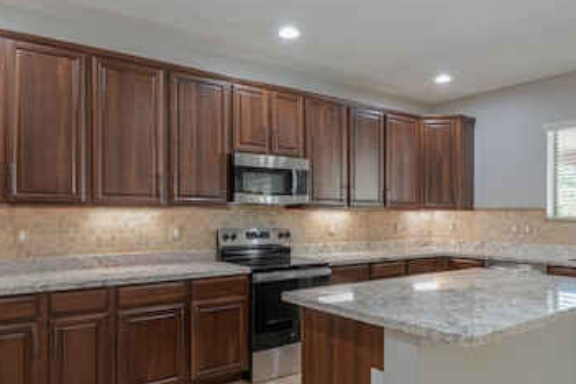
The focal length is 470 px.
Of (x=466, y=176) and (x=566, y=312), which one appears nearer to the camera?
(x=566, y=312)

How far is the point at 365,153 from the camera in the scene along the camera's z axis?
4.88m

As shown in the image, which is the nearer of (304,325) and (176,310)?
(304,325)

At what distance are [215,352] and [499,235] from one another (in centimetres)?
347

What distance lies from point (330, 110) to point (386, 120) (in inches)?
30.6

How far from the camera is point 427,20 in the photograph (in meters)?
3.47

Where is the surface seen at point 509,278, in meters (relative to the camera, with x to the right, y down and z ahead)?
(1.36, 0.53, 2.81)

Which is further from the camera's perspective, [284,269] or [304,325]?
[284,269]

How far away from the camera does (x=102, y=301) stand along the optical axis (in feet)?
10.0

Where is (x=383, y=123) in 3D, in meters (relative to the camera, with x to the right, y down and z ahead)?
(1.03, -0.72, 5.04)

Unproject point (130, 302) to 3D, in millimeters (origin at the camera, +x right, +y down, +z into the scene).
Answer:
(-1047, 746, 3155)

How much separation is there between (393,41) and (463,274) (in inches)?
79.7

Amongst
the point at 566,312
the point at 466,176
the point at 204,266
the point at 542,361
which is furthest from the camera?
the point at 466,176

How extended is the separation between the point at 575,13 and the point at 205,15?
2618mm

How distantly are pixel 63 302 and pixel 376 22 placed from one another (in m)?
2.89

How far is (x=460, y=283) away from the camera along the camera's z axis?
2637 millimetres

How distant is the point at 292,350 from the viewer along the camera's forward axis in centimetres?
385

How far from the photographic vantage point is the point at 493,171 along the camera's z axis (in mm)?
5317

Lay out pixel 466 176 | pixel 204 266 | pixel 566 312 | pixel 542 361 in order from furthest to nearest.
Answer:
pixel 466 176
pixel 204 266
pixel 542 361
pixel 566 312

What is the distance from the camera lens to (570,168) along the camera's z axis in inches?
185

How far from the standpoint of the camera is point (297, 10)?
3.35m

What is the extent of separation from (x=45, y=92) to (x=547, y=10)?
345 centimetres

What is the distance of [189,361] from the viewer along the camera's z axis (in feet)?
11.1
